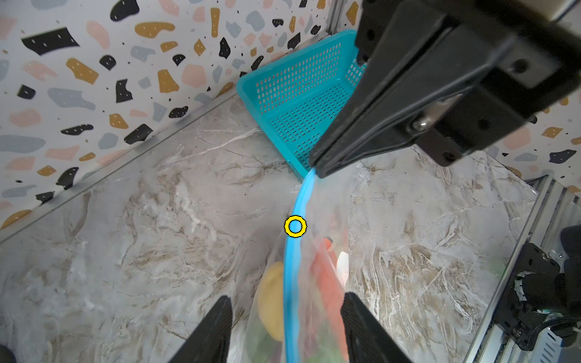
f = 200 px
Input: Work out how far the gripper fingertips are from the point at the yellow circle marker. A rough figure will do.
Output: Measured at the fingertips, my distance to the point at the yellow circle marker is 36 mm.
